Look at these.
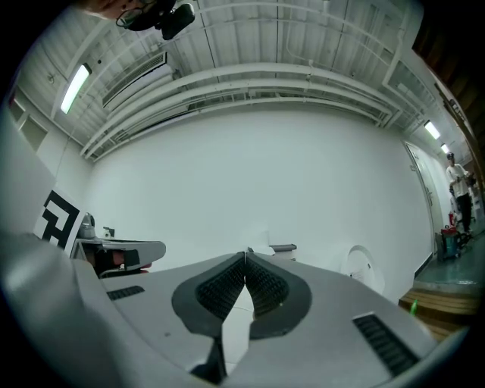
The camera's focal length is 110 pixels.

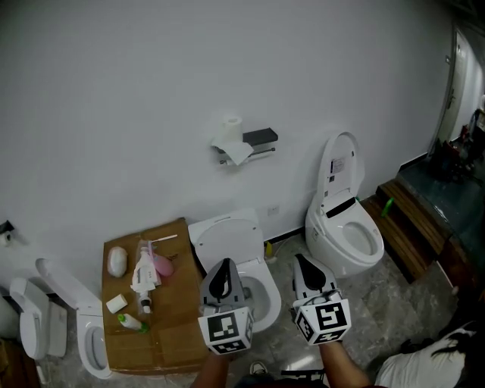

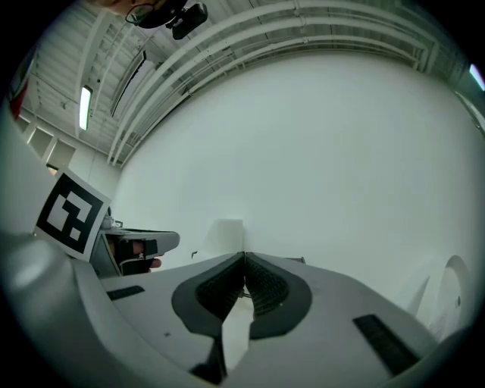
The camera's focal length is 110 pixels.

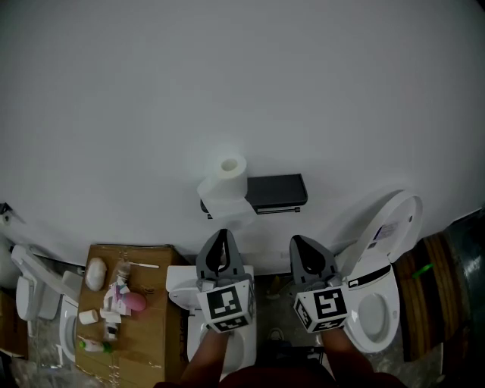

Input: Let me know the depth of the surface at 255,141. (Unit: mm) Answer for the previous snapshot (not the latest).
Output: Approx. 420 millimeters.
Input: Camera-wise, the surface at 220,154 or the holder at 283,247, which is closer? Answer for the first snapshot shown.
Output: The holder at 283,247.
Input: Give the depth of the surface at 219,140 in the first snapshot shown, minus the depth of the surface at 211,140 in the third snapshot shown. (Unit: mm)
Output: 539 millimeters.
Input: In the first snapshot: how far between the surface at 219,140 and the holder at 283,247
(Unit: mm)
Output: Approx. 1105 millimeters.
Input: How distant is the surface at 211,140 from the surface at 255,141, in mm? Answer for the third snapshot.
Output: Approx. 266 millimeters.
